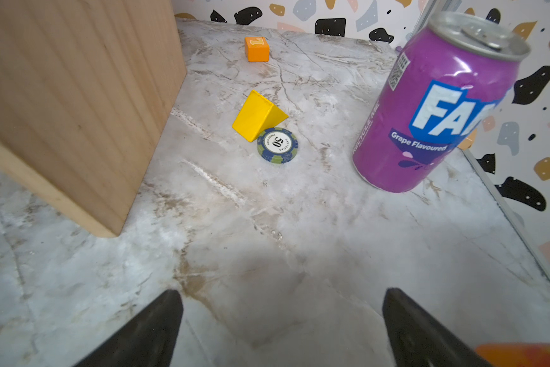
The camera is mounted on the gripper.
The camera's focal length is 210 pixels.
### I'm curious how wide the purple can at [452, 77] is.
The estimated width of the purple can at [452, 77] is 6.1 cm.

